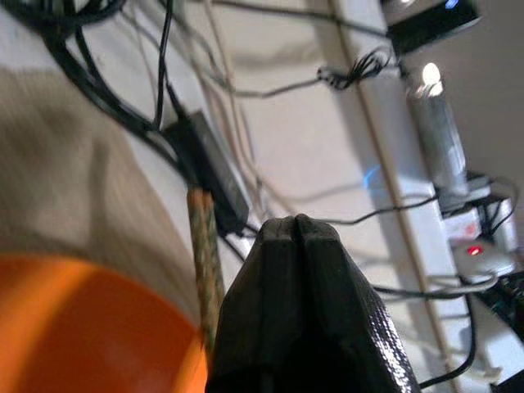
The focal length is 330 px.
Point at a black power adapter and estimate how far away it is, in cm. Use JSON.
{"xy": [190, 137], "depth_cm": 32.7}
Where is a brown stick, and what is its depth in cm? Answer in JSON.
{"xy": [210, 284], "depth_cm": 13.8}
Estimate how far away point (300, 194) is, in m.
0.414
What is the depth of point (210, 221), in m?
0.156
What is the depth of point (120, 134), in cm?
24.9
